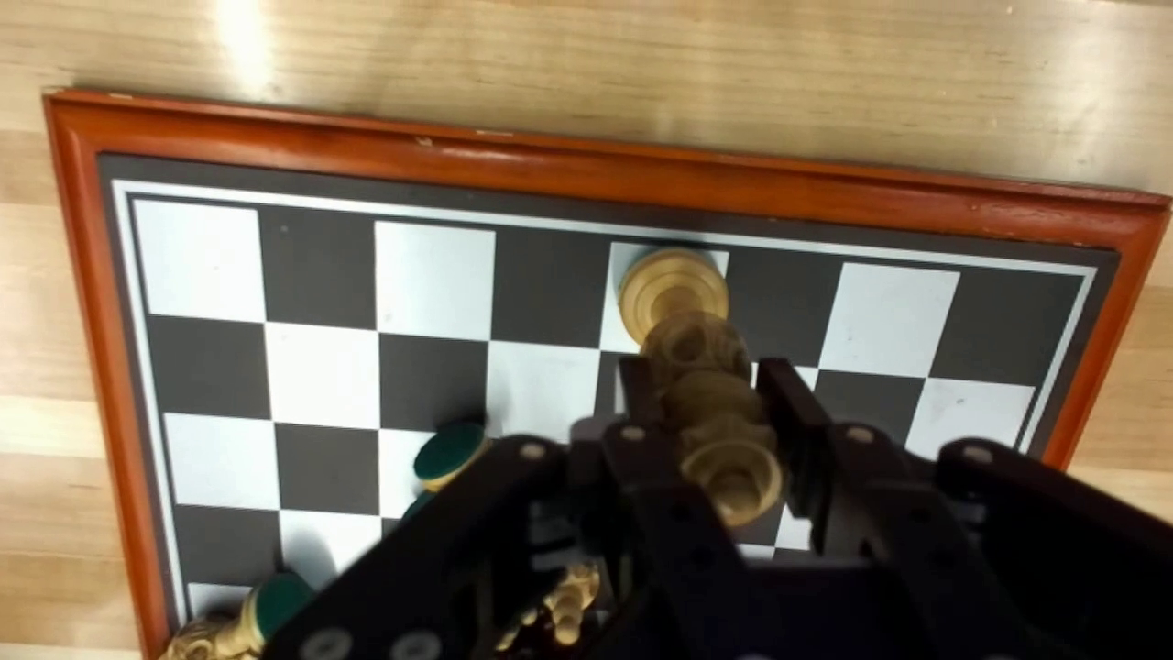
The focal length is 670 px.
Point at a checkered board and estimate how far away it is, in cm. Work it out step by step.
Pixel: (360, 310)
Opposite edges: (139, 390), (1069, 247)
Span in the image = √((1069 - 139)² + (390 - 247)²) = 941 px
Real span ≈ 33.3 cm
Depth = focal length × real span / span in the image = 670 × 33.3 / 941 = 23.7 cm
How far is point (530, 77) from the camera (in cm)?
22.6
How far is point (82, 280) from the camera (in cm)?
23.8
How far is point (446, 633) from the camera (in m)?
0.08
